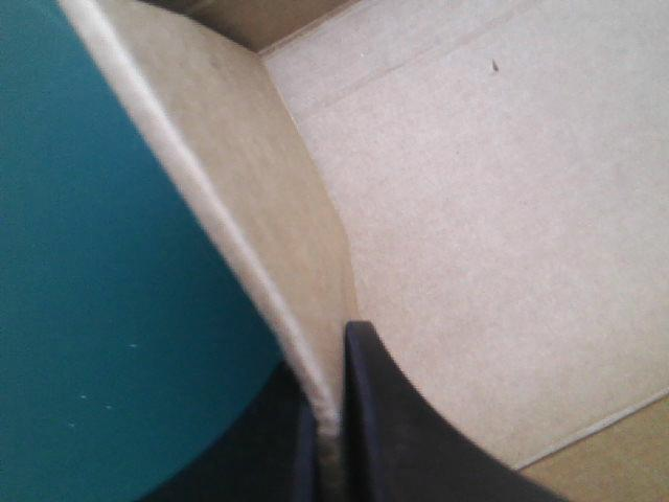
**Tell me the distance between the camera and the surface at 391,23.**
0.183m.

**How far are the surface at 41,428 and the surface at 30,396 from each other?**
0.014m.

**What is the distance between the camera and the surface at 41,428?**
0.205m.

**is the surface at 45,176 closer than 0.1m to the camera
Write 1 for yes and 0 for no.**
0

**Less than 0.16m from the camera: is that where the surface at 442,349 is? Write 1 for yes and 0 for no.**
0

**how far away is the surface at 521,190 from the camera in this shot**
0.198m.

